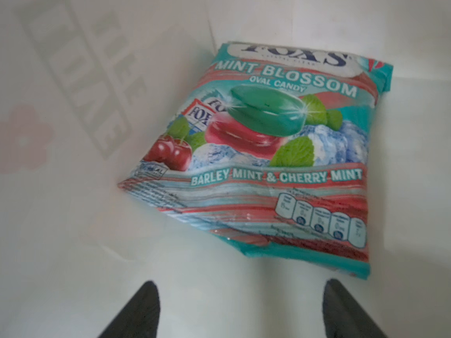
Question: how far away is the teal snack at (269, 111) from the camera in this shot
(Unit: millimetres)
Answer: 193 mm, roughly.

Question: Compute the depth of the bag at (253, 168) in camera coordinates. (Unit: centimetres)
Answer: I'd estimate 17.7 cm.

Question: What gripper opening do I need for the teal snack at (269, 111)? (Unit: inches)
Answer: It's about 1.4 in across.

